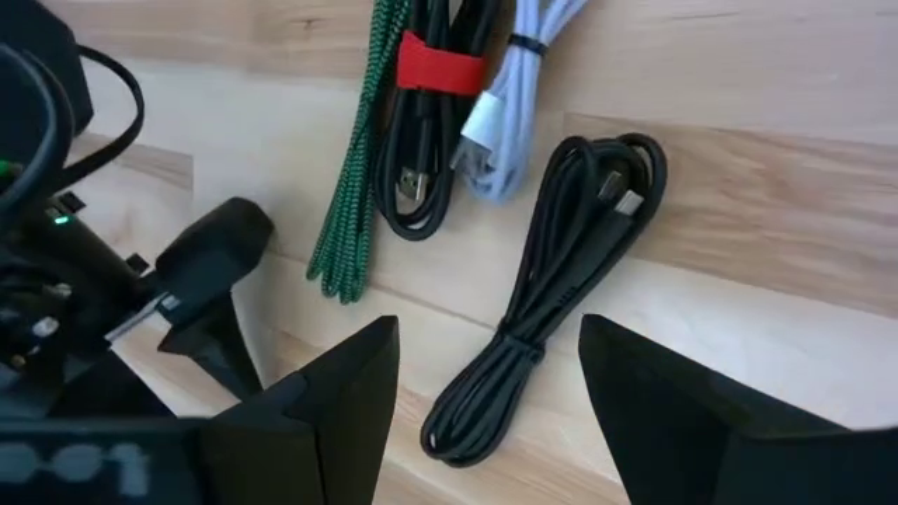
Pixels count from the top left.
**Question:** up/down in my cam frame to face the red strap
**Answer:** Up

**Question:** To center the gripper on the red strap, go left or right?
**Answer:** Left

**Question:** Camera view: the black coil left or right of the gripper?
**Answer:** Right

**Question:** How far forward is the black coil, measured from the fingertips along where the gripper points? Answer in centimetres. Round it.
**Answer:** About 5 cm

